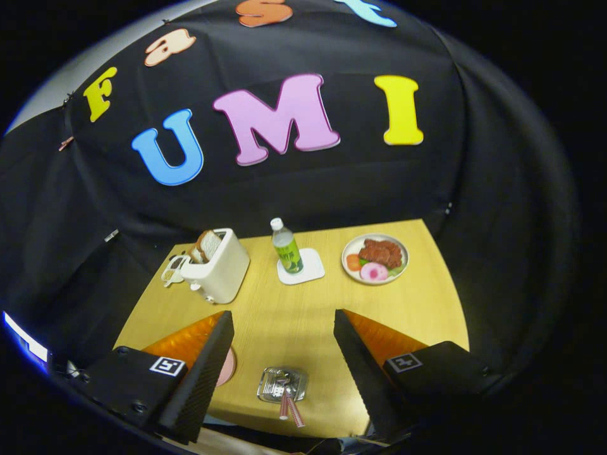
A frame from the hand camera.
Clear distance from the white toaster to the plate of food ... 0.300 m
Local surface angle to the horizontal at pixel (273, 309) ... 0°
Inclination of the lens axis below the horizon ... 36°
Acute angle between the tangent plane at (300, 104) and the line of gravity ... 1°
